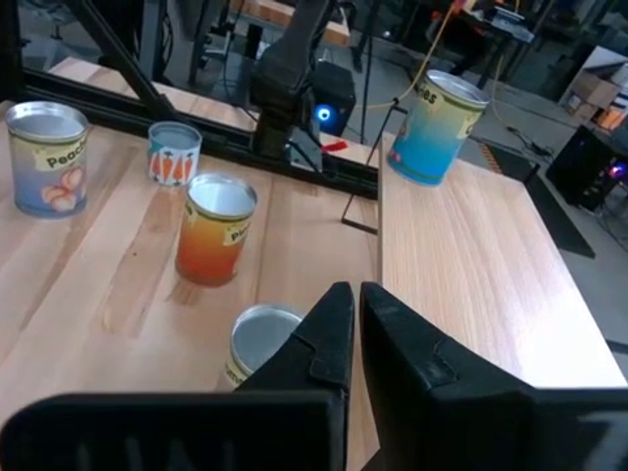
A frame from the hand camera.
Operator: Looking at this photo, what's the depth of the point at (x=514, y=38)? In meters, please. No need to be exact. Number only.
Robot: 4.11
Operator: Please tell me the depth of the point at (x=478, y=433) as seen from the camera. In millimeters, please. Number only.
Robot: 43
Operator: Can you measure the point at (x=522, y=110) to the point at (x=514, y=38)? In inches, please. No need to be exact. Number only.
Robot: 41
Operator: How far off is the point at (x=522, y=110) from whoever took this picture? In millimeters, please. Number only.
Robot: 4913
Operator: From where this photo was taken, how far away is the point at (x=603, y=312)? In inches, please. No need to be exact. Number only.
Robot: 89
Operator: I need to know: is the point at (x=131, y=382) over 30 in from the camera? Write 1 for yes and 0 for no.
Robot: 0
